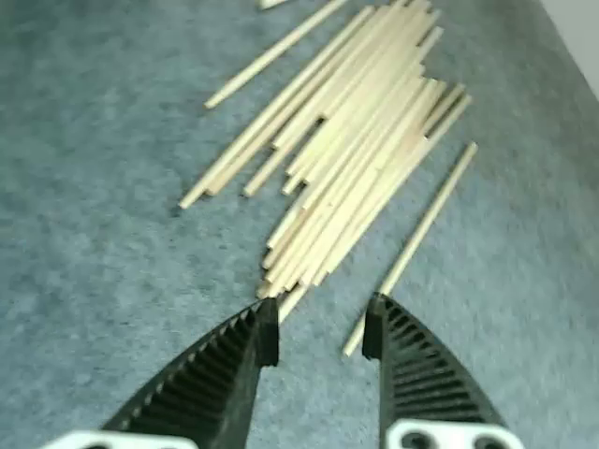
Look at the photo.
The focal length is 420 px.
How far into the scene is the spot at (211, 132), counting from the camera? Seen from the camera, the spot at (211, 132) lies at a depth of 21.9 cm.
How far into the scene is the spot at (88, 358), counting from the camera? Seen from the camera, the spot at (88, 358) lies at a depth of 18.3 cm.
How far into the scene is the spot at (500, 409), counting from the camera? Seen from the camera, the spot at (500, 409) lies at a depth of 29.4 cm.
How far into the scene is the spot at (329, 370), counting from the camera? Seen from the camera, the spot at (329, 370) lies at a depth of 23.6 cm.
How far into the scene is the spot at (35, 275), counting from the camera? Seen from the camera, the spot at (35, 275) lies at a depth of 17.7 cm.
